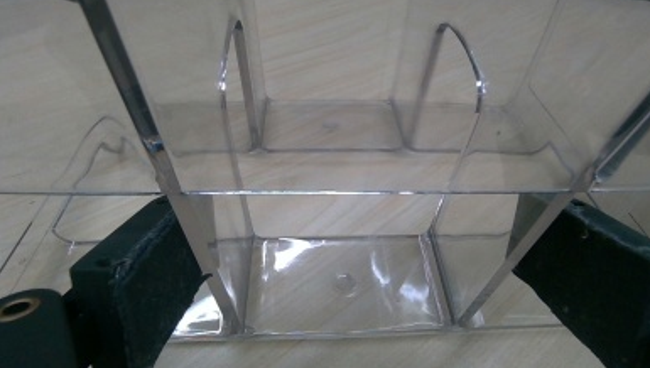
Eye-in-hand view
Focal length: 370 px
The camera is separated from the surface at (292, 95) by 241 mm.
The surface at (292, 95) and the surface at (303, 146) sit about 51 mm from each other.
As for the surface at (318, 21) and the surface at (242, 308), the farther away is the surface at (318, 21).
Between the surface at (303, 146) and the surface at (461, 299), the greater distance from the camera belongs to the surface at (303, 146).
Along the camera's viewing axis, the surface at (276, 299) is 145 mm out.
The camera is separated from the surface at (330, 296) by 147 mm.
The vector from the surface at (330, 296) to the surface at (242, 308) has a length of 34 mm.
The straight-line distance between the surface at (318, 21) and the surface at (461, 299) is 265 mm.
